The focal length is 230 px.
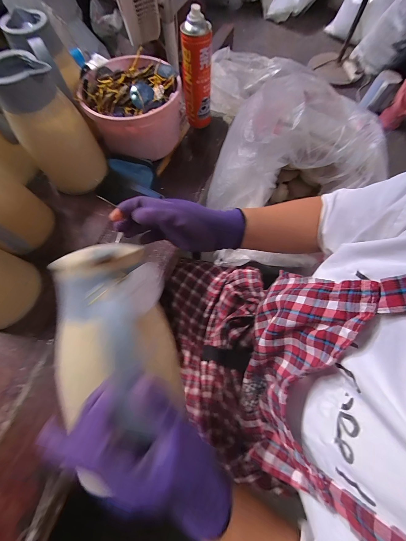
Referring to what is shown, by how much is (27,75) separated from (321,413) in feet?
2.01

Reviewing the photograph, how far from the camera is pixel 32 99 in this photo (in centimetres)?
36.6

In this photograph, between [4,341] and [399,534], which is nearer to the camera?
[399,534]

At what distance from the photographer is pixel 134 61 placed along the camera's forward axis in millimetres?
541

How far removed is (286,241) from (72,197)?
50.4 cm

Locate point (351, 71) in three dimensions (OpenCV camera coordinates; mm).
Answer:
(1063, -1431, 1548)

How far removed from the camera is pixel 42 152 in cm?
45.2

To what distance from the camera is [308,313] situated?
24.6 centimetres

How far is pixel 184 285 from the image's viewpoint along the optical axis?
56.4 cm

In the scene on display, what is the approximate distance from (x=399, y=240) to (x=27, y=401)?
1.857 feet

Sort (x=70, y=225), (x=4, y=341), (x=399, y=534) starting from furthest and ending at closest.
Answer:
(x=70, y=225), (x=4, y=341), (x=399, y=534)

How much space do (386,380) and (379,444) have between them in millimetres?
45

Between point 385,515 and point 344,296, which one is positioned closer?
point 385,515

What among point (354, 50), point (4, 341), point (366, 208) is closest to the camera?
point (366, 208)

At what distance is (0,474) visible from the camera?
36.0 cm

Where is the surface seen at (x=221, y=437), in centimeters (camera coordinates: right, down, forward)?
(3.3, 30.1, 42.9)

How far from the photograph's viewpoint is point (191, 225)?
0.28m

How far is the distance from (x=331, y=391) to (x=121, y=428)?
0.610ft

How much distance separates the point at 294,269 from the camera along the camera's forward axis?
1.889 feet

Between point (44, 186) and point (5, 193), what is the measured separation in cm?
20.0

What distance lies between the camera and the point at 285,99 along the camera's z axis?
49.6cm

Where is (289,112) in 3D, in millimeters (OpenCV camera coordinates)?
(204, -377, 515)

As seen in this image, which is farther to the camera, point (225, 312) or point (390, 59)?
point (390, 59)
